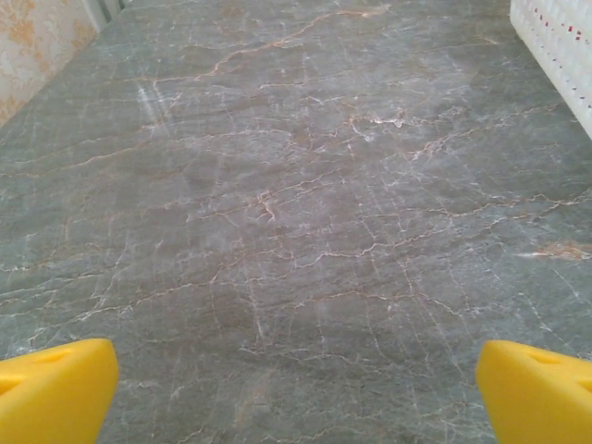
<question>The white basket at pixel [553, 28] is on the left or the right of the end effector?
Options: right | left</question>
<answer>right</answer>
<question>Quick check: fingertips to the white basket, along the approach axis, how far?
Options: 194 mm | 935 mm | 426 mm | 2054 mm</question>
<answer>194 mm</answer>
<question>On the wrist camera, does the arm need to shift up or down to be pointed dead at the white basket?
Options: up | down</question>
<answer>up</answer>
